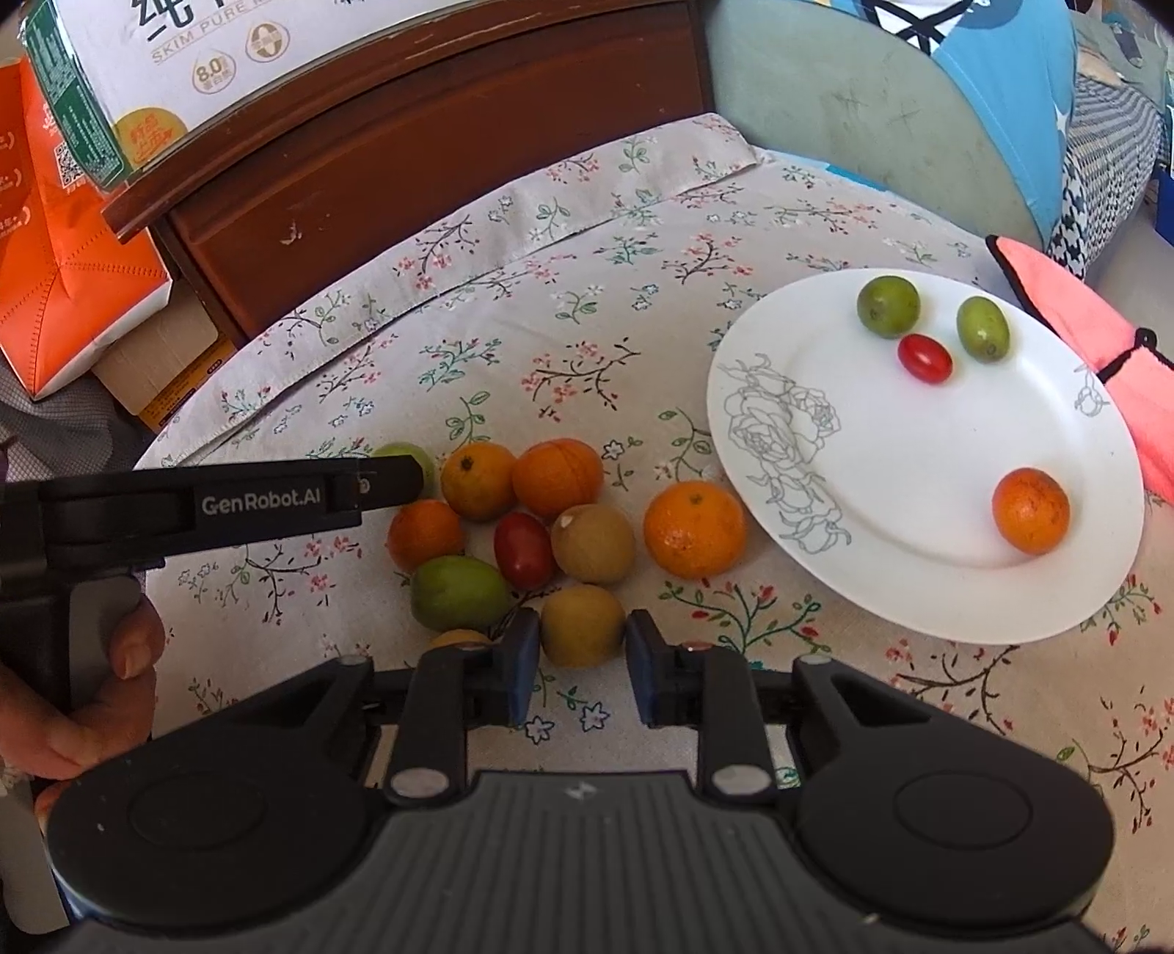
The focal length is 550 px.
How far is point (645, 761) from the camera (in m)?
0.15
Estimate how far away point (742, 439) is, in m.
0.20
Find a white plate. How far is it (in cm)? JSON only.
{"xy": [870, 472], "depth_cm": 18.9}
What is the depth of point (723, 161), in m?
0.37
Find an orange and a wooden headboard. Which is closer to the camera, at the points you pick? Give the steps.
Orange: at (695, 525), depth ≈ 16.9 cm
Wooden headboard: at (376, 140), depth ≈ 28.6 cm
Comparison: 16.9 < 28.6
Closer to the camera: orange
